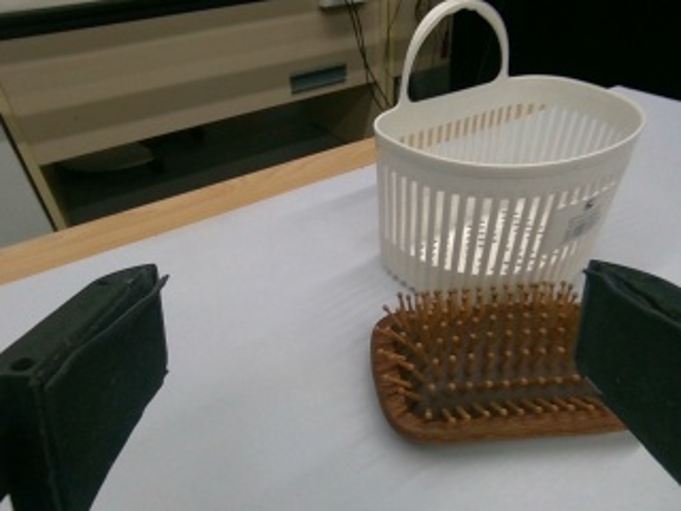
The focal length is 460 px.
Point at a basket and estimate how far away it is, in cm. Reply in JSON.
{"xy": [479, 173], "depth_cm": 22.3}
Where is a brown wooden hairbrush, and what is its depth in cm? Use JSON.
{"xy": [479, 380], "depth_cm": 21.5}
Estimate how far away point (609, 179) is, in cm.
24.6
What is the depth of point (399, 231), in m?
0.282
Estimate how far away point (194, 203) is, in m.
0.454
